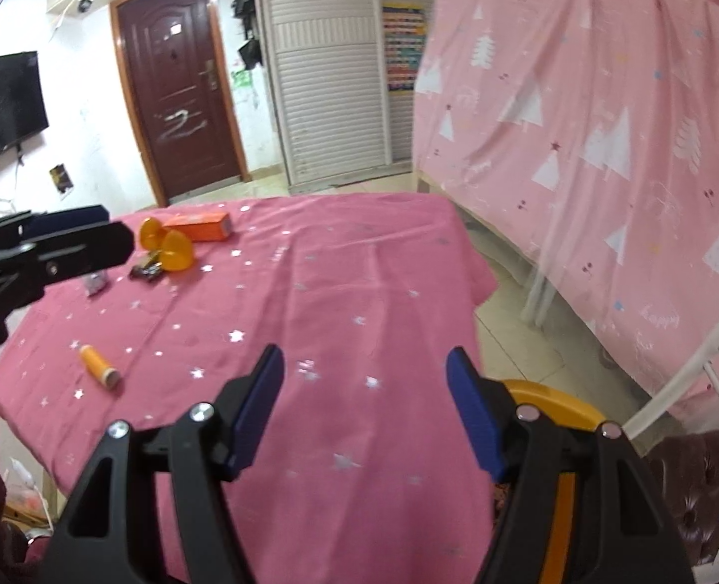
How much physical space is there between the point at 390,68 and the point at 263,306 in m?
2.144

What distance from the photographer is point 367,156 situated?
81.63 inches

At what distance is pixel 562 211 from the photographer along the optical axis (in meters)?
0.833

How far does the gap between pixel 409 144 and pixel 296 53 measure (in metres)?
1.079

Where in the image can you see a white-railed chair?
(679, 385)

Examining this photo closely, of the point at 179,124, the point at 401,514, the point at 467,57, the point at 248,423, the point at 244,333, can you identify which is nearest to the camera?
the point at 248,423

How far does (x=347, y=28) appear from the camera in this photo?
1.403m

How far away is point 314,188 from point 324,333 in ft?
6.722

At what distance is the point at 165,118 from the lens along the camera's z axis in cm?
186.6

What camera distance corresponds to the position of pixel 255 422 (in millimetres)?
79

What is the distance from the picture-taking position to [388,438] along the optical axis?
150 millimetres

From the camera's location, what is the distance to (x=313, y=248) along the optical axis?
283 millimetres

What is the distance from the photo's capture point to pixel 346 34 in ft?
4.691

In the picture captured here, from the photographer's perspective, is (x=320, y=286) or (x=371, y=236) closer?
(x=320, y=286)

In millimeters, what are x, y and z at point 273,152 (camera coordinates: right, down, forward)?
(-743, -1187, 2366)

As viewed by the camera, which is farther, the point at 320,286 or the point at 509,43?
the point at 509,43

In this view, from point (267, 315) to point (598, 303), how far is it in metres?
0.941

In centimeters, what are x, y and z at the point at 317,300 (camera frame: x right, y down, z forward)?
(-3.2, 0.6, 23.3)
